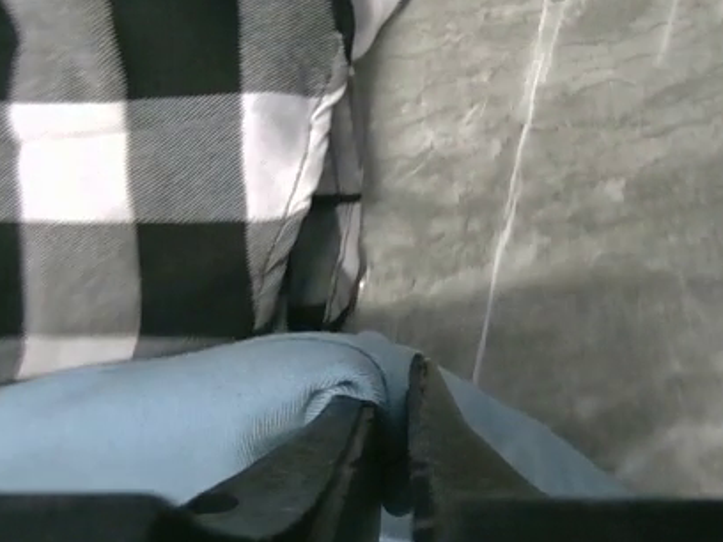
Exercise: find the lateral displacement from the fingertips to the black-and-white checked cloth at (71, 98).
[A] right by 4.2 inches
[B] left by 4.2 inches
[B]
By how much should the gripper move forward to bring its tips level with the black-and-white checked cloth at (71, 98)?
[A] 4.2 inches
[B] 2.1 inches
[A]
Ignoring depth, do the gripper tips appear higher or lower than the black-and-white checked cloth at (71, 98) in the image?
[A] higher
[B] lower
[B]
